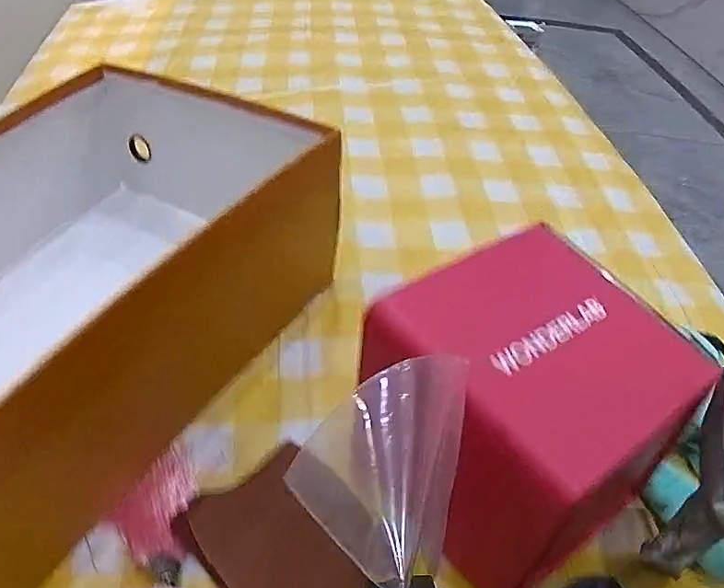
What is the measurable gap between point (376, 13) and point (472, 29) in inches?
4.81

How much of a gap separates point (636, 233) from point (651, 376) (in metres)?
0.297

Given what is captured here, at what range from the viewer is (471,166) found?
570 mm

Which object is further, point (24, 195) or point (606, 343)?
point (24, 195)

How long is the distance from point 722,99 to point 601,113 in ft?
1.740

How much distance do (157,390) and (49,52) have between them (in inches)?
24.04

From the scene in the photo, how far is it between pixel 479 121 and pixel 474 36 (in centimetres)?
23.6

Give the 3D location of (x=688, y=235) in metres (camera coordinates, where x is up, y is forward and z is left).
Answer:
(0.135, 1.226, -0.623)

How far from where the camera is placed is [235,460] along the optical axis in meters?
0.345

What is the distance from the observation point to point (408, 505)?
133mm

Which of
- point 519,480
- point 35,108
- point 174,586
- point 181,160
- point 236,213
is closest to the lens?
point 519,480

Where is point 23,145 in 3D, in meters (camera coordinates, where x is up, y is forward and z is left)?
(0.108, 0.418, 0.226)

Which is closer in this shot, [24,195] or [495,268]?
[495,268]

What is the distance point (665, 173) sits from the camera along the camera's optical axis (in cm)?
139.1

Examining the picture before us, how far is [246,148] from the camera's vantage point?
1.397 feet

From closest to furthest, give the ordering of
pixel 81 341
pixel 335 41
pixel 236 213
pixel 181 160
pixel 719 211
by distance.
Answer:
pixel 81 341 → pixel 236 213 → pixel 181 160 → pixel 335 41 → pixel 719 211

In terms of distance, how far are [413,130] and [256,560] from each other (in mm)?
421

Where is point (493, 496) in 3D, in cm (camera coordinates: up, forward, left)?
(-7.7, 25.1, -5.0)

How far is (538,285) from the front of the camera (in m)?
0.291

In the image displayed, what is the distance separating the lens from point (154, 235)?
1.567 feet

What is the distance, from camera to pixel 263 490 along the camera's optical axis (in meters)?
0.325

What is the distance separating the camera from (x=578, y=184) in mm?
568

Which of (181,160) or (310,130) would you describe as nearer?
(310,130)
